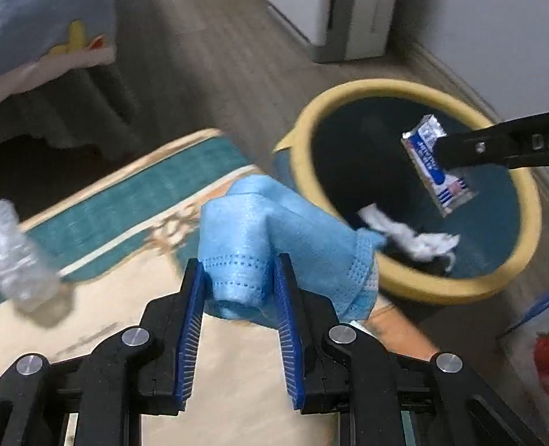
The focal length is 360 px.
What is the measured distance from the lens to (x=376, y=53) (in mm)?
892

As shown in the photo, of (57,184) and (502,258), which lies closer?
(502,258)

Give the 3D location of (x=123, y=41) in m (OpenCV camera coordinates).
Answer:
(-0.447, -0.536, 0.890)

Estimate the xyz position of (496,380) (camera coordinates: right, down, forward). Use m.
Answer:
(0.351, 0.256, 0.440)

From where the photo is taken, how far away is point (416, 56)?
33.09 inches

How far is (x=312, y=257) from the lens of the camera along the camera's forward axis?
0.448 feet

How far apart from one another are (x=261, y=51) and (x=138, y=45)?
365 mm

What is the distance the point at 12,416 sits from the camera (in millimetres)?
45

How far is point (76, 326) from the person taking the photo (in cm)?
23.2

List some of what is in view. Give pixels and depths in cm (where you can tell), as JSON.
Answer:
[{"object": "crumpled blue face mask", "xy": [281, 245], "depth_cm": 13.0}, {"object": "trash bin", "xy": [488, 262], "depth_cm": 34.9}, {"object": "crushed clear plastic bottle", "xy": [7, 257]}]

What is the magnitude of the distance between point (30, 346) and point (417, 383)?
0.271m

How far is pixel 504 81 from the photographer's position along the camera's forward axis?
0.618m

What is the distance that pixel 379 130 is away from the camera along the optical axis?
40.4 centimetres

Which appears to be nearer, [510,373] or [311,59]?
[510,373]

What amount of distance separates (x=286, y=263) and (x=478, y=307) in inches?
20.96

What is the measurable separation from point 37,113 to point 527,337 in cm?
78.4

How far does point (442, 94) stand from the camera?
366 millimetres

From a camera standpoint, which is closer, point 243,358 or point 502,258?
point 243,358
